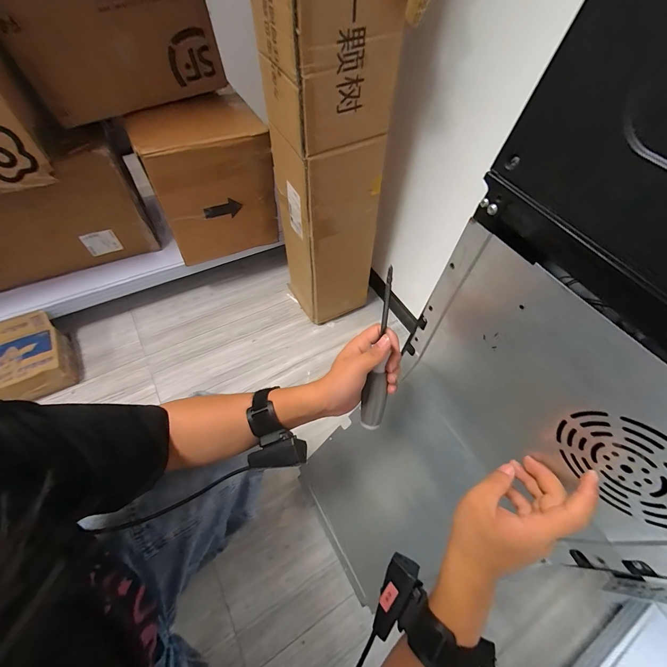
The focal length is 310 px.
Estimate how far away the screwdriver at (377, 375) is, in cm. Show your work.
Edge pixels: (392, 268), (365, 428)
Physical size across the line of sight ≈ 19.8 cm
Apparent size = sqrt((392 - 365)^2 + (428 - 268)^2) = 162 px
Distance = focal length * physical size / apparent size = 310 * 19.8 / 162 = 37.9 cm
